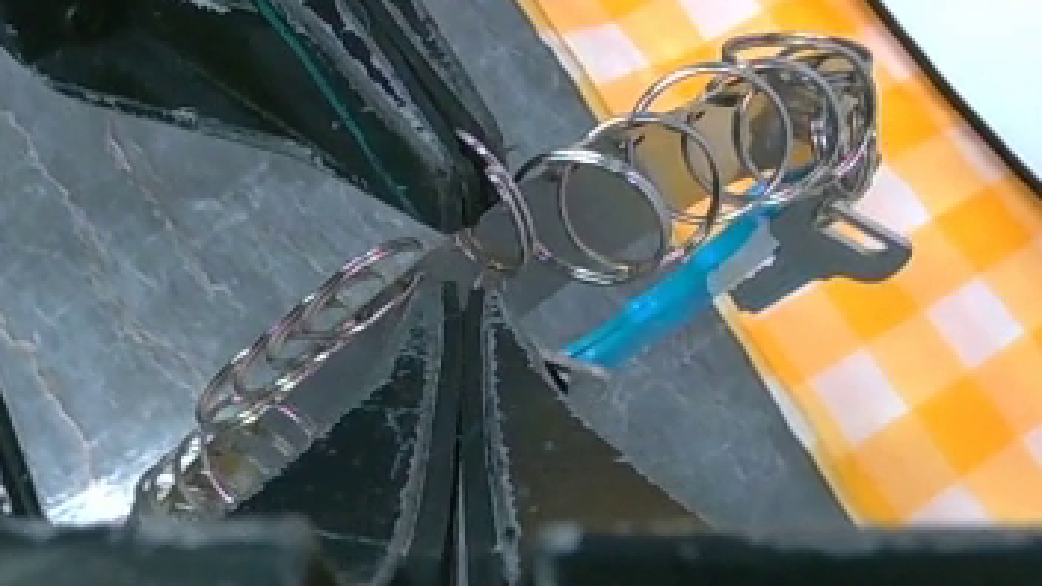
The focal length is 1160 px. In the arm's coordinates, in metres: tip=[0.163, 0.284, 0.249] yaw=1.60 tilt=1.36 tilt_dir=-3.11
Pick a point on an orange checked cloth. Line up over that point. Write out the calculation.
Orange checked cloth: at (1002, 383)
Going straight down, the gripper lands at: (454, 584)
Gap right in the picture ~ 0.181 m
Gap up in the picture ~ 0.062 m
Picture right, in the arm's axes = (cos(yaw), sin(yaw)) = (cos(1.60), sin(1.60)) = (-0.029, 1.000)
Picture up, in the arm's axes = (-sin(yaw), cos(yaw)) = (-1.000, -0.029)
Move = gap right * picture right + gap up * picture up = 0.181 * (-0.029, 1.000) + 0.062 * (-1.000, -0.029) = (-0.067, 0.179) m
New position = tip + move = (0.163, 0.284) + (-0.067, 0.179) = (0.096, 0.463) m
Distance to move = sqrt((-0.067)**2 + 0.179**2) = 0.191 m
Lined up already (within 0.02 m)? 0.191 >= 0.02, so no
